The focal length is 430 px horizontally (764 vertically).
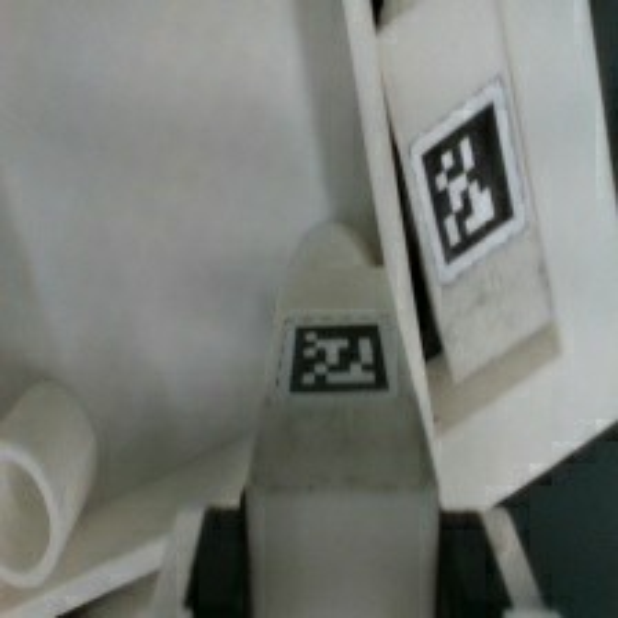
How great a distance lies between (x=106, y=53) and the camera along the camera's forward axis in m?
0.143

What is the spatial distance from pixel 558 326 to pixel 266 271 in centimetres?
9.3

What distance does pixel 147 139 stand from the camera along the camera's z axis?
148 millimetres

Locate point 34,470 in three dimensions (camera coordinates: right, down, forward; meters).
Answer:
(-0.094, 0.032, 0.148)

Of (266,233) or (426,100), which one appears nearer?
(426,100)

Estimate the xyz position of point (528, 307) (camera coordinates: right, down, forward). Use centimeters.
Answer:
(6.2, 0.1, 12.7)

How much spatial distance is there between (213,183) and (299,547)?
100 millimetres

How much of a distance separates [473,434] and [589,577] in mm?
85

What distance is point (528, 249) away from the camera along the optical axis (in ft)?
0.404

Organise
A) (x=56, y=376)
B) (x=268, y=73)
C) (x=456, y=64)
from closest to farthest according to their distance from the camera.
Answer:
1. (x=456, y=64)
2. (x=268, y=73)
3. (x=56, y=376)

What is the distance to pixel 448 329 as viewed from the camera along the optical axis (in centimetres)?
12.9

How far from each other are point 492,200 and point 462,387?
3.7cm

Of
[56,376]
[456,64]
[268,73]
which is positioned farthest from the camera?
[56,376]

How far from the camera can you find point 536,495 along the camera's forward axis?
17.1cm

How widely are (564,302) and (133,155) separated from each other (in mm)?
138

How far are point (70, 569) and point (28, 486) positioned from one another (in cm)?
2.3

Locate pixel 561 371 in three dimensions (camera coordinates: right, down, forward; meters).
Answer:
(0.074, 0.011, 0.130)

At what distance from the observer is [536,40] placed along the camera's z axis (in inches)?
4.41

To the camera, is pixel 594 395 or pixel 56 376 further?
pixel 56 376

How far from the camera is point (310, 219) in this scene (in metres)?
0.151

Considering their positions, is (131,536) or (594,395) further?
(131,536)

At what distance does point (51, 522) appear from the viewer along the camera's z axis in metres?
0.150

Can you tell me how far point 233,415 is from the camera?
16.6 cm
